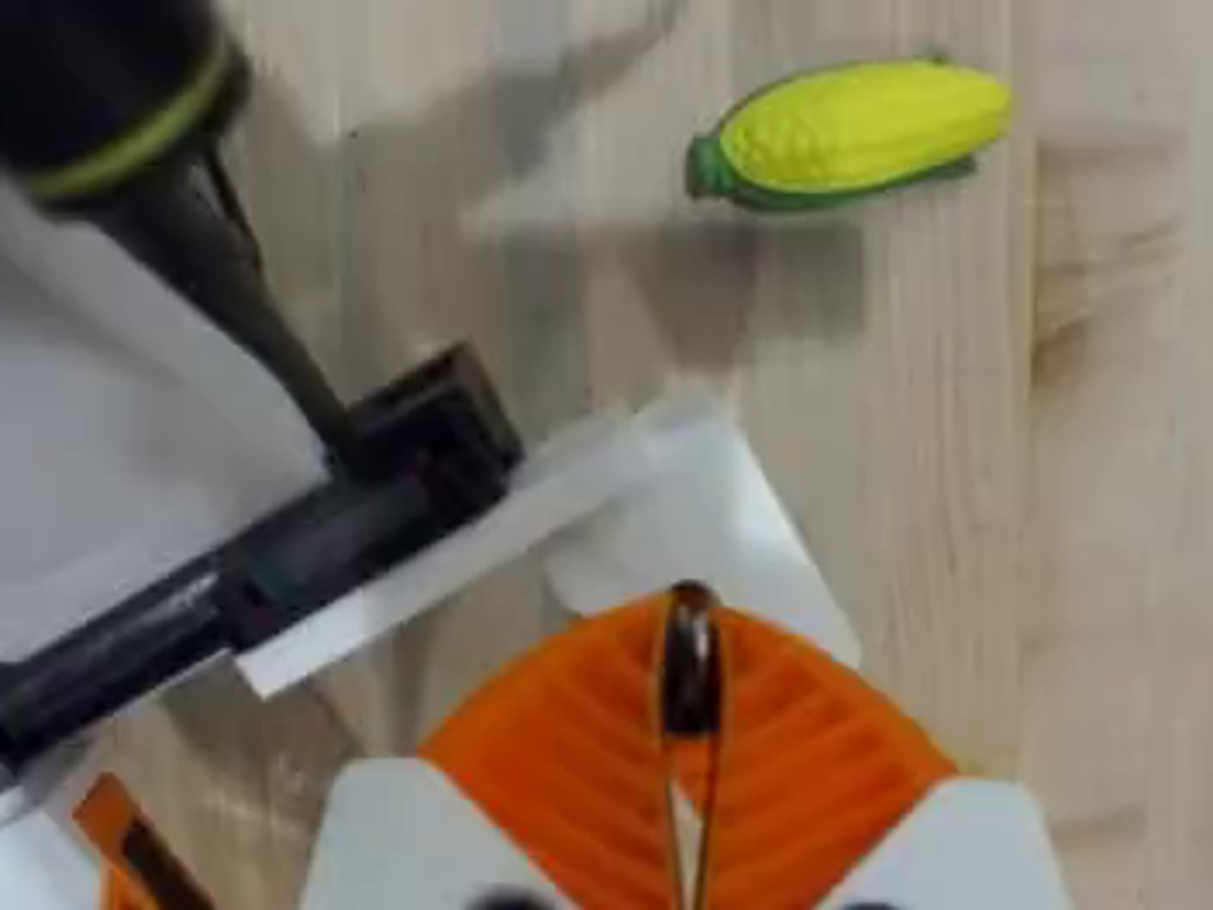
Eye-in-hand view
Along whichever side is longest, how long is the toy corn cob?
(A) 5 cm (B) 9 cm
(B)
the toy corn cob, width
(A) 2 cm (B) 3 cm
(B)
